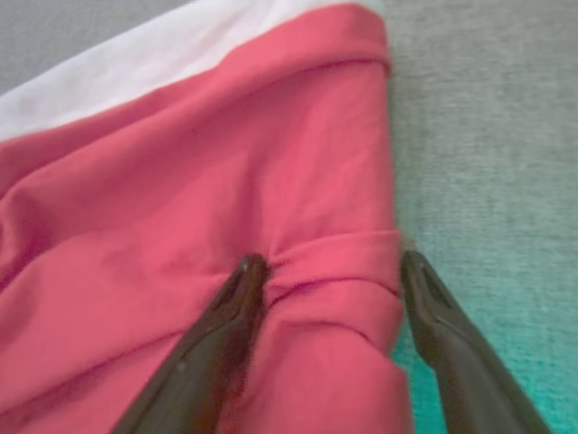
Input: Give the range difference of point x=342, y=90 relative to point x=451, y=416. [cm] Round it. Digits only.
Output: 3
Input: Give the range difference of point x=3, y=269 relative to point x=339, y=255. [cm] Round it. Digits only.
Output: 3
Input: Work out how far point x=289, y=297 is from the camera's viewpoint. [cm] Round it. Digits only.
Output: 9
